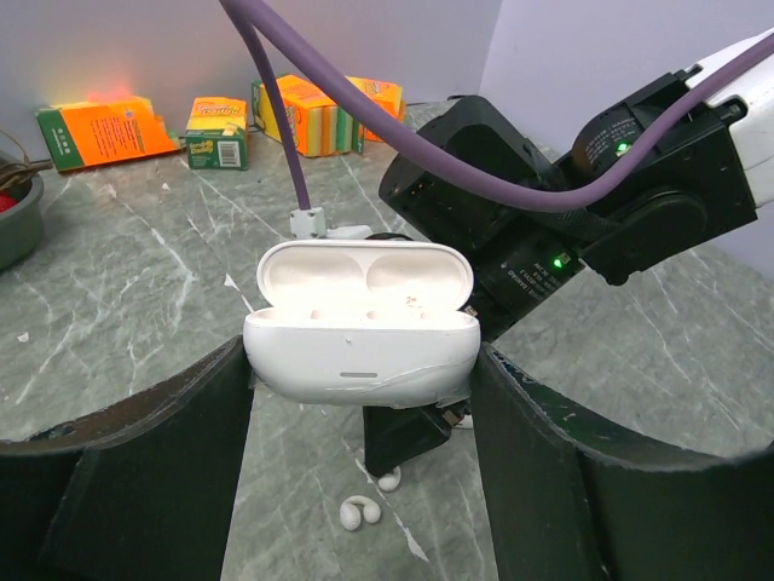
Query: With the gripper opened to 30 millimetres, will the white charging case fit between the fingers?
Result: No.
Query: What's the camera depth reading for the white charging case?
Result: Roughly 125 millimetres.
